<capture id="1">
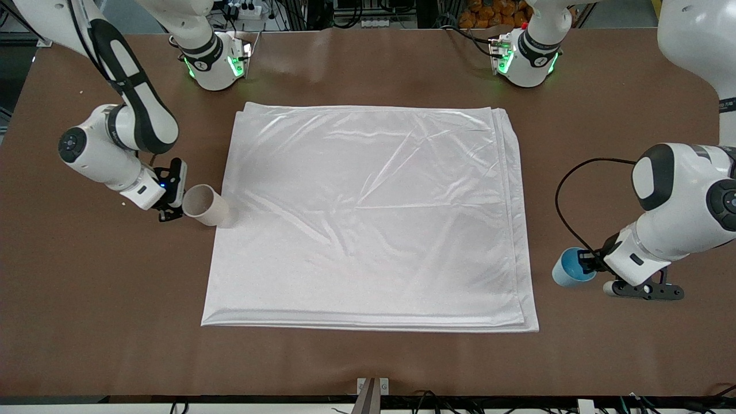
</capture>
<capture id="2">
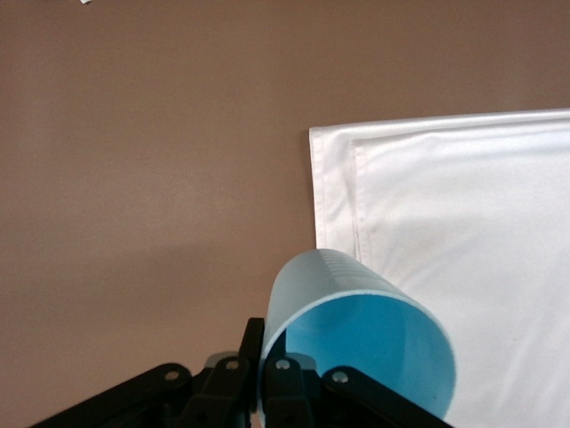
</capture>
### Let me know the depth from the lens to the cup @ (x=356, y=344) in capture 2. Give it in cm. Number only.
19.5

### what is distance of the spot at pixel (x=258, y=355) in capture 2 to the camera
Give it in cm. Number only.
13.2

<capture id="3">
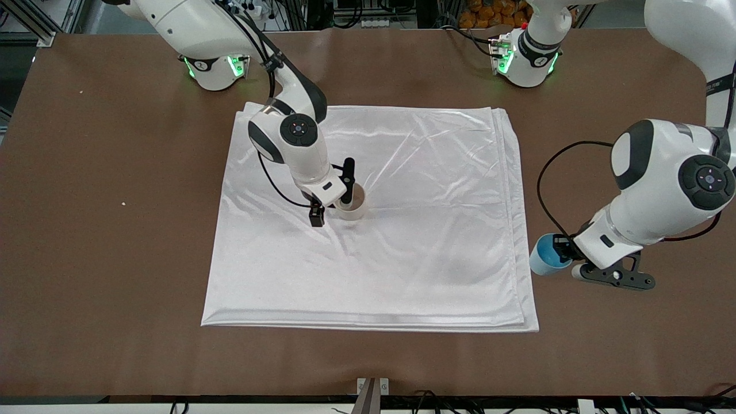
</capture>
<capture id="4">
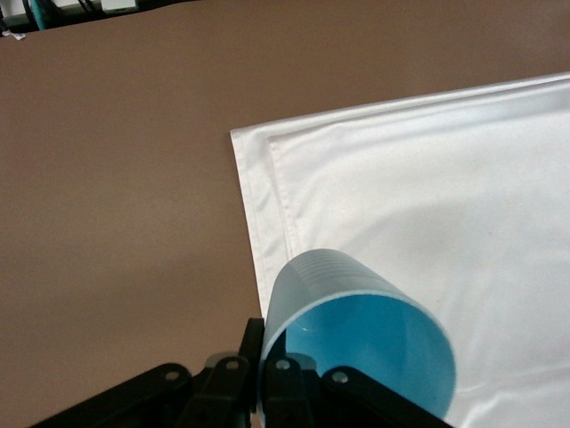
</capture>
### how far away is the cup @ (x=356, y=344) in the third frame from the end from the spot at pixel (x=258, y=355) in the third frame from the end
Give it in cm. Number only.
8.3

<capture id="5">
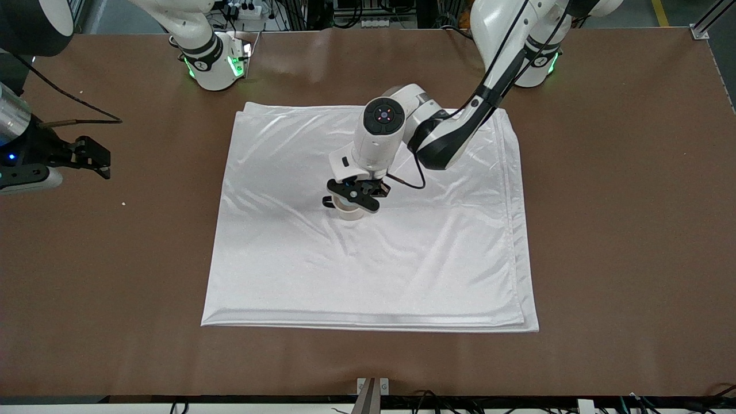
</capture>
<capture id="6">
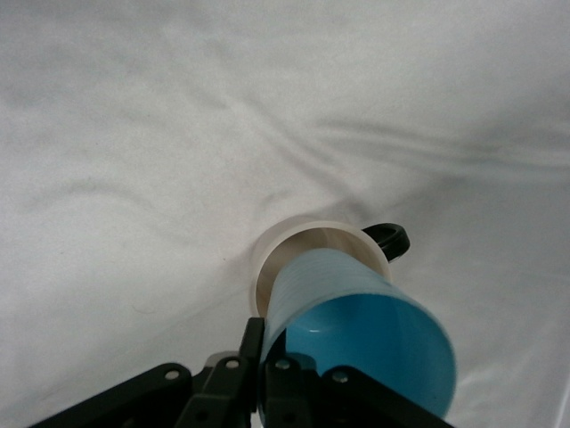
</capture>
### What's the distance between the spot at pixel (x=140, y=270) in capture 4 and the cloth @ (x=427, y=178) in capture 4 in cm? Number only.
36.0

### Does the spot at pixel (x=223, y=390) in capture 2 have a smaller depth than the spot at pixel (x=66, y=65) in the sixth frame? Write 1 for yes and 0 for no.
1

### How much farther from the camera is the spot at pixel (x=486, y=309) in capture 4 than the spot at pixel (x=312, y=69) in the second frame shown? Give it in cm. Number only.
6.1

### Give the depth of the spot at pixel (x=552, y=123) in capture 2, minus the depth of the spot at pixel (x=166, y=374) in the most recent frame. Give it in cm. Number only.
25.0

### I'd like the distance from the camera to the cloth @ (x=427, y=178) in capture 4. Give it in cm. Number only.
40.7

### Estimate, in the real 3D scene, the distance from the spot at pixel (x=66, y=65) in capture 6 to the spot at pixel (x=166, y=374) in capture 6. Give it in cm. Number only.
27.1

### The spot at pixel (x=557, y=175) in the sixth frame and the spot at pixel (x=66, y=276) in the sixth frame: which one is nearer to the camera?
spot at pixel (x=66, y=276) in the sixth frame

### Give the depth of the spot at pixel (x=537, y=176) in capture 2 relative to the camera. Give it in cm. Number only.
36.4

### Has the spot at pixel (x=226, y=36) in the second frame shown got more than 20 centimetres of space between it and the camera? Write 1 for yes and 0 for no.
1

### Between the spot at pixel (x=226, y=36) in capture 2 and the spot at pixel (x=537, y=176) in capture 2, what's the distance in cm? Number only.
35.9

